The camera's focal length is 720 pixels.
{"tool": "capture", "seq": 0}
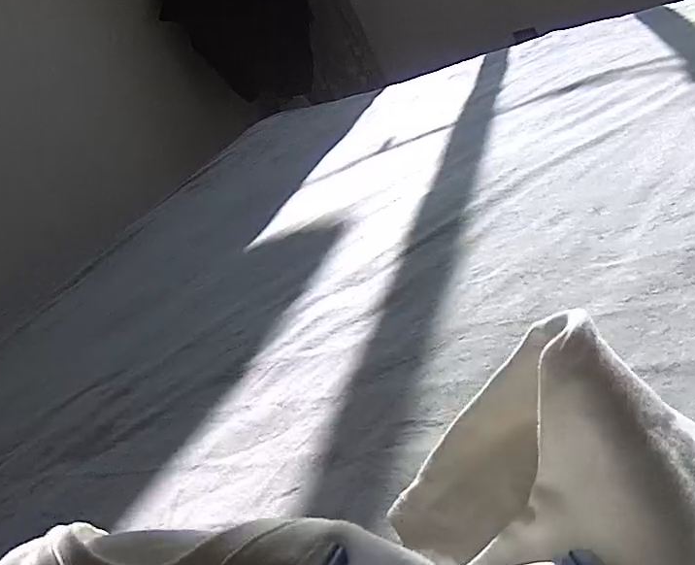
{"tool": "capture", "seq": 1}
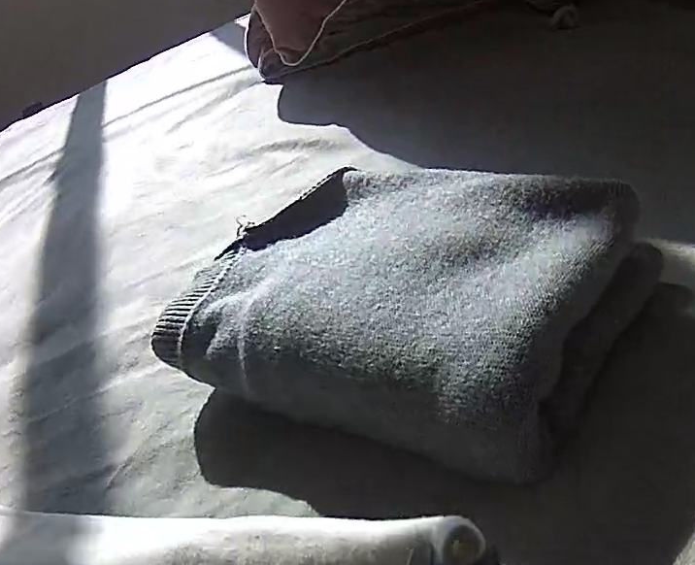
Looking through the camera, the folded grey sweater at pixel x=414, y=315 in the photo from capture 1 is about 0.273 meters away.
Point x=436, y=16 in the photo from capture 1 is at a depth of 0.800 meters.
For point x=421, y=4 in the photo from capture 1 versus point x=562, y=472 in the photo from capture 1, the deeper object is point x=421, y=4 in the photo from capture 1.
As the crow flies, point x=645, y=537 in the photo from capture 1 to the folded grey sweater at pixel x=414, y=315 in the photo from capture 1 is 0.118 meters.
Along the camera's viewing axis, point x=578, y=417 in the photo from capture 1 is 0.259 meters out.
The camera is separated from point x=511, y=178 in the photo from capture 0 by 0.680 meters.
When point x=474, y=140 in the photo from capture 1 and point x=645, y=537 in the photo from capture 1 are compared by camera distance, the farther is point x=474, y=140 in the photo from capture 1.
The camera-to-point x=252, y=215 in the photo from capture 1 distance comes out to 0.513 meters.
